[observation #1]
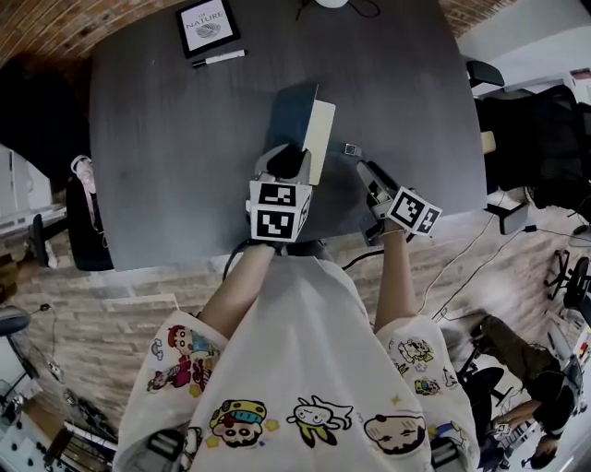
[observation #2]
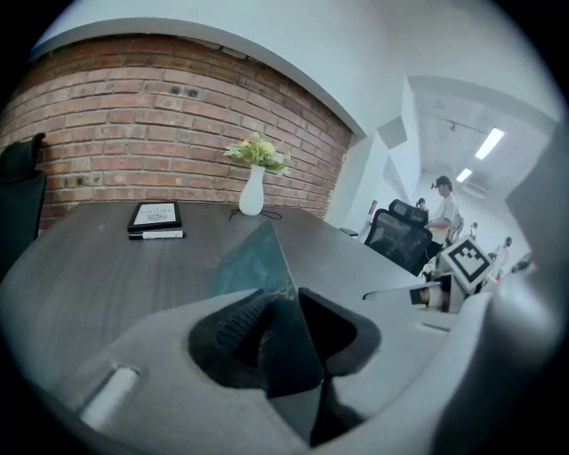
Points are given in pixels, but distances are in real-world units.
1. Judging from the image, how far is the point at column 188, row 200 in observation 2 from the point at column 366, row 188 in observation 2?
121.6 centimeters
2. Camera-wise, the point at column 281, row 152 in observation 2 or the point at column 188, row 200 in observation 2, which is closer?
the point at column 188, row 200 in observation 2
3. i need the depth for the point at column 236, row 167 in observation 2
57.6 centimeters
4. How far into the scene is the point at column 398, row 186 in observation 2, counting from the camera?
187.7 centimeters
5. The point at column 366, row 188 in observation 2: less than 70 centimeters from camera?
no
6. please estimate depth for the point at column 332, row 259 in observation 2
39.7 centimeters
